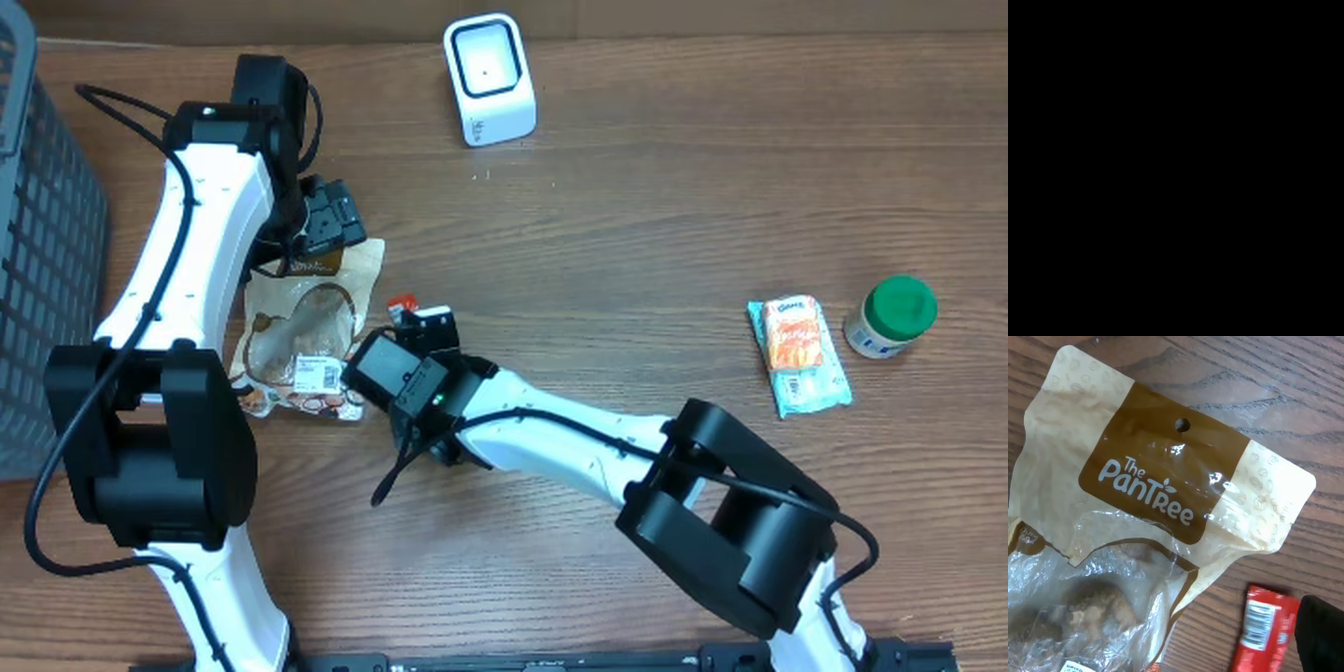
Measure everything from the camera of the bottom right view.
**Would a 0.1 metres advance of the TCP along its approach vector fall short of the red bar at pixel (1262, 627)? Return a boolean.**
False

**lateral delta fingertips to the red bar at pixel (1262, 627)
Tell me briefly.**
That's 0.083 metres to the right.

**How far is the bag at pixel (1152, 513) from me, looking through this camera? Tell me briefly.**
Approximately 0.154 metres.

